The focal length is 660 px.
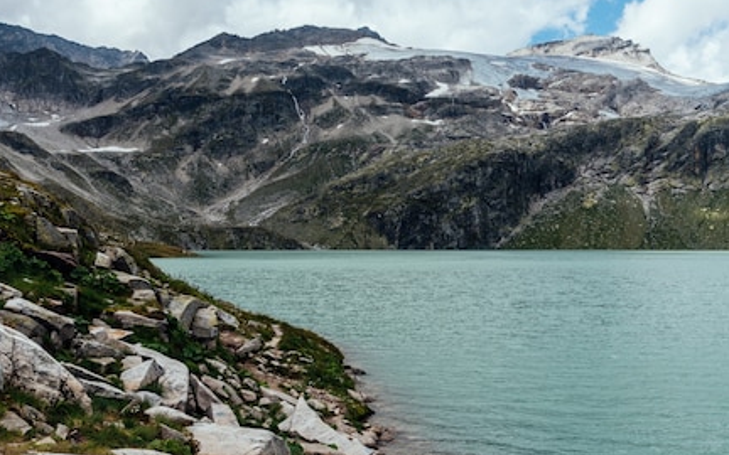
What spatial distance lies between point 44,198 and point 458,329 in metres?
42.5

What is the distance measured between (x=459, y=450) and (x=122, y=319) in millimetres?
16360

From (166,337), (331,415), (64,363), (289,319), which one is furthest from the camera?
(289,319)

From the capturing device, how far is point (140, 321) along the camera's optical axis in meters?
27.3

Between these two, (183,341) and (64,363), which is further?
(183,341)

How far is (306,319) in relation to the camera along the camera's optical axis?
77.3 metres

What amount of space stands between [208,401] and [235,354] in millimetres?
13247

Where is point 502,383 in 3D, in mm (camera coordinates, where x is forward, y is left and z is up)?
(43798, -9103, -10368)

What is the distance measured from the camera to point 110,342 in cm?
2292

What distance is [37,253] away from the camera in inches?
1152

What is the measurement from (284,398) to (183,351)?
584 centimetres

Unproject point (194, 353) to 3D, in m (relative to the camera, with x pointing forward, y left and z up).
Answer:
(28.34, 7.38, -5.48)

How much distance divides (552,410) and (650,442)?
6.33 metres

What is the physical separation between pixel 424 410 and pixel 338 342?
78.2ft

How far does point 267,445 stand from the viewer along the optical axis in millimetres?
17129

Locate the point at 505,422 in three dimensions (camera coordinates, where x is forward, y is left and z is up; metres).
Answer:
(34.87, -7.43, -10.31)

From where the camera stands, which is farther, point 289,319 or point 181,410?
point 289,319

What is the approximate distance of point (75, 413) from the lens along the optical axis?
15478 mm

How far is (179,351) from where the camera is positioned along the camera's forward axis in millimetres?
27160

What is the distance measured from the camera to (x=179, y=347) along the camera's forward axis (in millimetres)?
27594

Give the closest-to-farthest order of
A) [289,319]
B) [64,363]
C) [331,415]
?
[64,363] < [331,415] < [289,319]

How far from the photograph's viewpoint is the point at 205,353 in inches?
1169

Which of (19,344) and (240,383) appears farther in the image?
(240,383)
